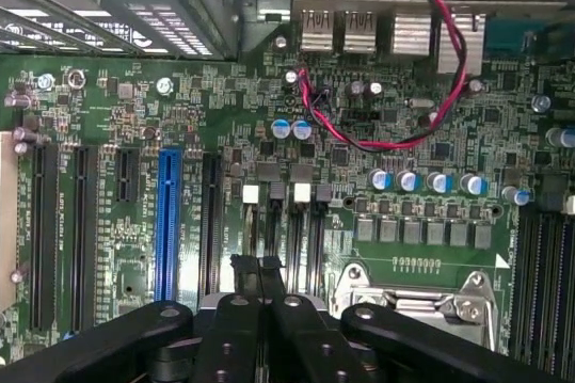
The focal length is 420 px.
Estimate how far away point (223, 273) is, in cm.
20.1
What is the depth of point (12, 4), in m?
0.116
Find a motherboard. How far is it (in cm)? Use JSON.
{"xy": [157, 169], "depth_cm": 20.2}
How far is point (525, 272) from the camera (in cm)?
18.9
